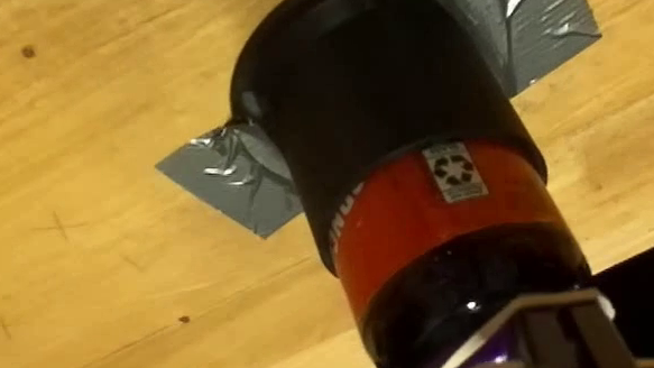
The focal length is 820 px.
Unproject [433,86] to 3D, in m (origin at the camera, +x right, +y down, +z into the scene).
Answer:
(0.033, -0.030, 0.252)

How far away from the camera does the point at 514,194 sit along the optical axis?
232mm

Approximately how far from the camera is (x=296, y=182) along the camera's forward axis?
0.27 meters

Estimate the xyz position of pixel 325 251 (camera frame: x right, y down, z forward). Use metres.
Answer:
(0.000, 0.021, 0.258)

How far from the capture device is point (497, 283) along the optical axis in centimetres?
21.2

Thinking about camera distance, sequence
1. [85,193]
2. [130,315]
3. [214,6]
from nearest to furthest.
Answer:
1. [214,6]
2. [85,193]
3. [130,315]

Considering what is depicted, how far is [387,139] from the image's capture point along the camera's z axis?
0.24 metres

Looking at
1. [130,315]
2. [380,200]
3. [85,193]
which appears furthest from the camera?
[130,315]

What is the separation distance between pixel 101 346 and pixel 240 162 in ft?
0.45

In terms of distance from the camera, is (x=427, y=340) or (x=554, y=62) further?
(x=554, y=62)

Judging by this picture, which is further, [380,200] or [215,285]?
[215,285]

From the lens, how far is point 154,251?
351 millimetres

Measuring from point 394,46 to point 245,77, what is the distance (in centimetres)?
5.3

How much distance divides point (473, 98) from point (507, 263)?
0.207 ft

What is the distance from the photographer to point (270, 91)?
27.6cm

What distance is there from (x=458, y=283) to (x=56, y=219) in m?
0.17

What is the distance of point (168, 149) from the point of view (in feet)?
1.00

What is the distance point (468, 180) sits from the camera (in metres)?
0.23

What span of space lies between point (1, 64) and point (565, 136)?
23.4 centimetres

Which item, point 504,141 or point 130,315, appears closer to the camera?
point 504,141

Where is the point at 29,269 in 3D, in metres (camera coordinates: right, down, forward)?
(-0.116, 0.034, 0.336)

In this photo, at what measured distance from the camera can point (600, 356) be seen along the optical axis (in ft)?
0.45

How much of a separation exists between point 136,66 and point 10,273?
0.12 m
